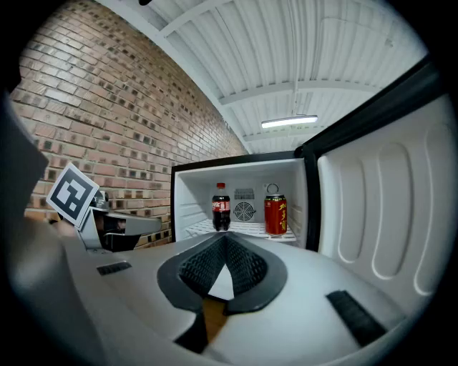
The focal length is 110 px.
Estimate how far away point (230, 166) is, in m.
0.276
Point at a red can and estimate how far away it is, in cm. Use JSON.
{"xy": [275, 215], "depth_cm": 27.2}
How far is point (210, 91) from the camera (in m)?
1.259
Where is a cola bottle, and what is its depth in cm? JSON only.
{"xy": [220, 208], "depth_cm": 33.5}
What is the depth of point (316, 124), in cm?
213.4
